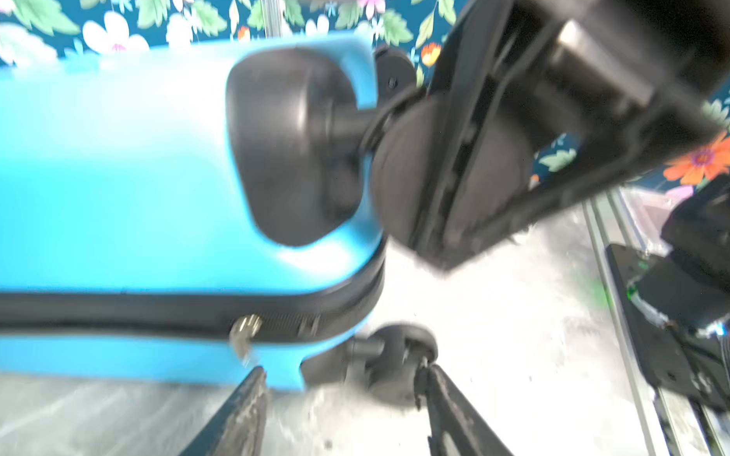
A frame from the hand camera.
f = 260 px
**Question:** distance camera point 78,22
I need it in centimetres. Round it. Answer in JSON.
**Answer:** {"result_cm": 42}

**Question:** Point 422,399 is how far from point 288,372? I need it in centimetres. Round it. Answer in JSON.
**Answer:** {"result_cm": 12}

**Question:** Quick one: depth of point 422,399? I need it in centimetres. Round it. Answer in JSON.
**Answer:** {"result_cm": 22}

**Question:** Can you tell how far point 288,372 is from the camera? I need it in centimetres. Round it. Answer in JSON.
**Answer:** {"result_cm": 16}

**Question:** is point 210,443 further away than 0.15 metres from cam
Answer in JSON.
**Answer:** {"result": false}

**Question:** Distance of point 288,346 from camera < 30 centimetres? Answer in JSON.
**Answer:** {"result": true}

